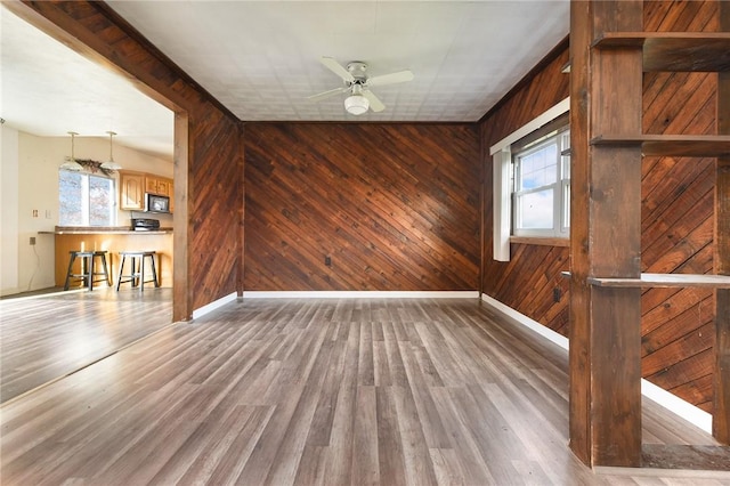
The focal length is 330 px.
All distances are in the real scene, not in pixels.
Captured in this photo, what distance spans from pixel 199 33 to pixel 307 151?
92.5 inches

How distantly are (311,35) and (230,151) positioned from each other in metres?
2.54

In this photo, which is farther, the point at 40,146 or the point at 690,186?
the point at 40,146

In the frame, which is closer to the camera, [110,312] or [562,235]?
[562,235]

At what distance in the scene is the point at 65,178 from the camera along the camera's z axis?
594 centimetres

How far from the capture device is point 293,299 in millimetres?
4996

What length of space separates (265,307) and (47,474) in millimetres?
3127

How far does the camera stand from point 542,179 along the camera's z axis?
11.8 feet

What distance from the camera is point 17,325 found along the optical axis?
3406mm

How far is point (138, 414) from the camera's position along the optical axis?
1.79m

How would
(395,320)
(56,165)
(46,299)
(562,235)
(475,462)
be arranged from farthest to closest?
(56,165) > (46,299) > (395,320) > (562,235) > (475,462)

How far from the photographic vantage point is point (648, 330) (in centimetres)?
207

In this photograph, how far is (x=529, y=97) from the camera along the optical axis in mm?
3555

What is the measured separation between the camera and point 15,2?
1.90m

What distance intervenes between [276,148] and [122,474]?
4.44 metres

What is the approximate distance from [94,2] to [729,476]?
461 cm

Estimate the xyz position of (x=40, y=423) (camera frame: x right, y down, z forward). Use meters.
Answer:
(-1.69, 0.94, 1.70)

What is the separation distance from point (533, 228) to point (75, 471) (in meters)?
4.09

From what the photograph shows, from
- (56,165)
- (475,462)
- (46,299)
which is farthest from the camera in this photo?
(56,165)

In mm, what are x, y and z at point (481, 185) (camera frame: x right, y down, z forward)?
(1768, -871, 4957)

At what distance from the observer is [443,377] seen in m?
2.29

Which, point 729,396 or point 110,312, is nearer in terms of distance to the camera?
point 729,396

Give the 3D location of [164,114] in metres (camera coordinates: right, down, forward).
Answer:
(-2.92, -1.87, 4.77)
